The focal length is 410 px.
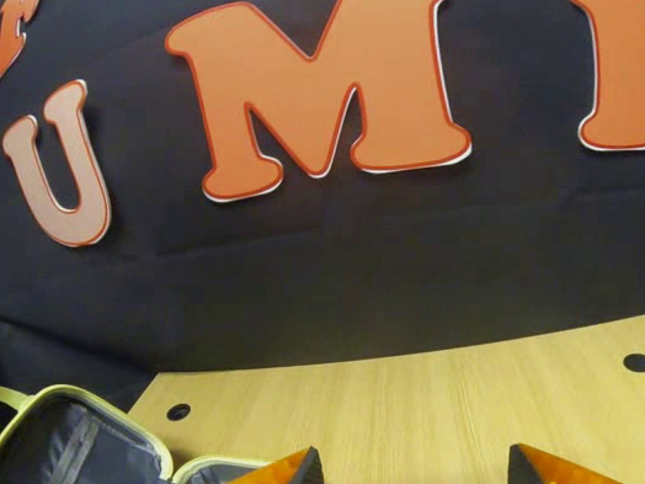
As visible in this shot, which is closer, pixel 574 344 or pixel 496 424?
pixel 496 424

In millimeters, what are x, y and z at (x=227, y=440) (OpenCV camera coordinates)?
(-180, 370, 584)

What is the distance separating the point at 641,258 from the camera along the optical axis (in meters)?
0.514

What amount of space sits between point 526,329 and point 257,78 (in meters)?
0.631

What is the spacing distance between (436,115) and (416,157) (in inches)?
2.68

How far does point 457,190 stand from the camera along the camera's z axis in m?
0.511

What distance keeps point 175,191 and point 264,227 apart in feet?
0.495

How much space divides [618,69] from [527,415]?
0.588m

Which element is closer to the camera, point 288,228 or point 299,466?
point 299,466

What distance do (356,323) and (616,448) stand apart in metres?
0.471

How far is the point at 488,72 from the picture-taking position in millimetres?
424

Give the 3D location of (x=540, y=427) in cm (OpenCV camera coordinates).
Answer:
(29.8, 29.4, 43.3)

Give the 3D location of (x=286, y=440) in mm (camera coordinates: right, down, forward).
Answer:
(-72, 352, 558)

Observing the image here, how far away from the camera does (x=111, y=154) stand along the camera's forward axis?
0.541 m

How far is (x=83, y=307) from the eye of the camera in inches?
27.65

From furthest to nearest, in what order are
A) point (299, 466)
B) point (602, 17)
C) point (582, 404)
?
point (582, 404) → point (602, 17) → point (299, 466)

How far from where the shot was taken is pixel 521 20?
0.379 m

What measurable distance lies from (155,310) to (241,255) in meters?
0.238

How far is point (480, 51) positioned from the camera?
0.412 meters

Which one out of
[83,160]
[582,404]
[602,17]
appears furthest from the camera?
[83,160]

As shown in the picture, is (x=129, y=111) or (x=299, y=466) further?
(x=129, y=111)

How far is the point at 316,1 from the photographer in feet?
1.338

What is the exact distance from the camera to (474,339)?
64.5 cm
